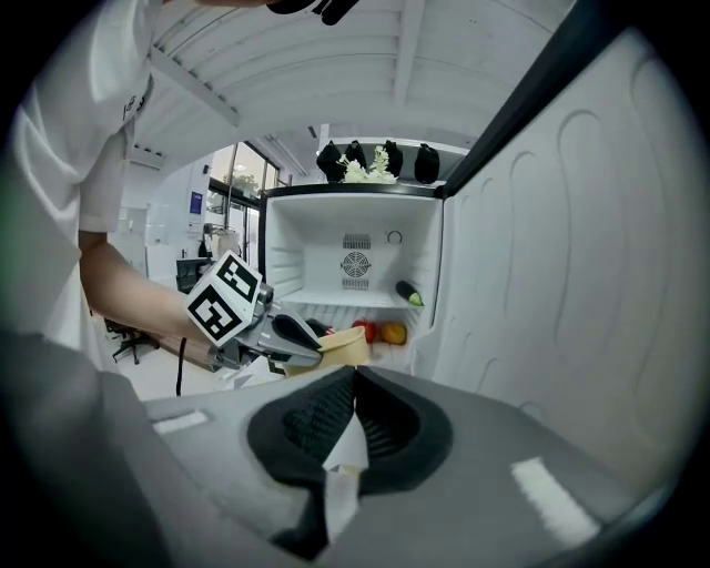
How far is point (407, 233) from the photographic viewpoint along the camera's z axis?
504 mm

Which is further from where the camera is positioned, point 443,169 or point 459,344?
point 443,169

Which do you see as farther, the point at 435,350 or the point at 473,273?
the point at 435,350

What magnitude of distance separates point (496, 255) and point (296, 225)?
0.474 metres

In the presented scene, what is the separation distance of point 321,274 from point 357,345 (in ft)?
1.152

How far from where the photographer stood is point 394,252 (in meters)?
0.533

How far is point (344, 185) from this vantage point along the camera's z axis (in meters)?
0.312

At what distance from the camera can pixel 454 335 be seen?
0.746ft

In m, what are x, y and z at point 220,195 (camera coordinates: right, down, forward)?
(-3.331, -2.157, 3.172)

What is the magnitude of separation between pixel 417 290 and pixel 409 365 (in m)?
0.203

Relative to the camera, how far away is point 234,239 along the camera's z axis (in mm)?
3535

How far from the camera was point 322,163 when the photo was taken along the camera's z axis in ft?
2.774

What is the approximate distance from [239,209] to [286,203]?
502.3cm

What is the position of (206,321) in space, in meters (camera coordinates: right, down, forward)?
(-0.163, 0.041, 0.145)

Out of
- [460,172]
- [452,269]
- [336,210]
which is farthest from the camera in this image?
[336,210]

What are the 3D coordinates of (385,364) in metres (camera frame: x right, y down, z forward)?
(0.081, 0.220, 0.424)

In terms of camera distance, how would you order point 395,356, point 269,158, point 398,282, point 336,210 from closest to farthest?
point 336,210 → point 395,356 → point 398,282 → point 269,158

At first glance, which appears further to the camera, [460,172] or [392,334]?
[392,334]

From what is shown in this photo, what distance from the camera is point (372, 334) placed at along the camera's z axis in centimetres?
51.6

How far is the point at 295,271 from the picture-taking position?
48.9 centimetres

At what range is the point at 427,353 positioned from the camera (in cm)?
28.6

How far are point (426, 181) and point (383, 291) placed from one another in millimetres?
832

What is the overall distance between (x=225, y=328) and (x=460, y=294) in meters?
0.302
